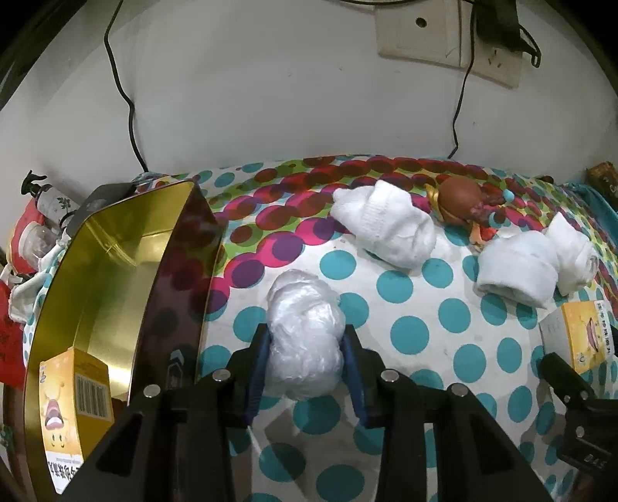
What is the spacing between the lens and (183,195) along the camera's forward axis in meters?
0.161

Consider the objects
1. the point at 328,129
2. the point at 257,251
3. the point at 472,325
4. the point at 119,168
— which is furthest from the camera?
the point at 119,168

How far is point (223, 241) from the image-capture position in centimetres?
18.6

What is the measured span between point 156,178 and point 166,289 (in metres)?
0.246

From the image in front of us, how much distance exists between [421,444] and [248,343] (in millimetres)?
112

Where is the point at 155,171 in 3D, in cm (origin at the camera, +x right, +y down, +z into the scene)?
(-20.9, -13.3, 26.5)

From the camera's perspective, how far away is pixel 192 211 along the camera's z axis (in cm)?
14.1

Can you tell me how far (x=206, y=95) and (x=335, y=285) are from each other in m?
0.231

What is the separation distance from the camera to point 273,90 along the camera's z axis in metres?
0.185

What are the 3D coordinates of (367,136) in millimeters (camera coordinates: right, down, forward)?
(67, -139, 221)

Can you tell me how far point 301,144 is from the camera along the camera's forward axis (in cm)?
23.7

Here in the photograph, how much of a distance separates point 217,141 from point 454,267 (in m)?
0.269

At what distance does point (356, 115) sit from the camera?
20.3 cm

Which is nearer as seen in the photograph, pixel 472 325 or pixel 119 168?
pixel 472 325

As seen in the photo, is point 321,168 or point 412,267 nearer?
point 412,267

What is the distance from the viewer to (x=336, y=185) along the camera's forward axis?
0.681 feet

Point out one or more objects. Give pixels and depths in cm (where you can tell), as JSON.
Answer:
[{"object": "open gold-lined tin", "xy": [115, 247], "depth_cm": 19.5}, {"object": "crumpled clear plastic bag", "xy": [304, 320]}, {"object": "dotted cloth", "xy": [425, 331], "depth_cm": 12.3}, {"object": "yellow medicine box", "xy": [73, 386]}]

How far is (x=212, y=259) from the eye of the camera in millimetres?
168
